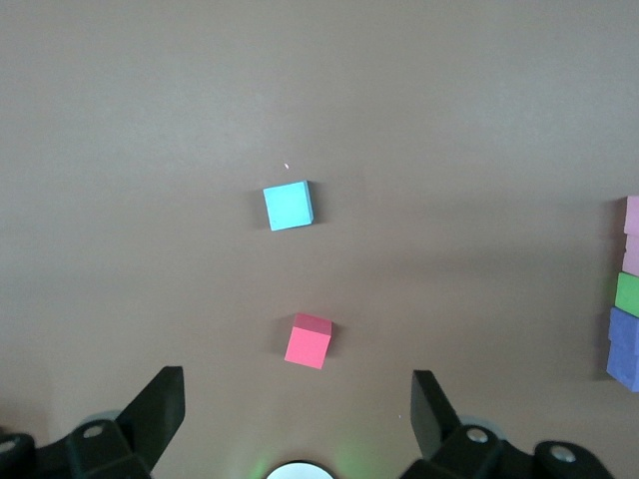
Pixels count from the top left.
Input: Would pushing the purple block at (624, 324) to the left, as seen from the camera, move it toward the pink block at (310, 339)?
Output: Yes
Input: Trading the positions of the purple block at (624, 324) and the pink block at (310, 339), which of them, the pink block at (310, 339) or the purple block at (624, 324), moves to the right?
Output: The pink block
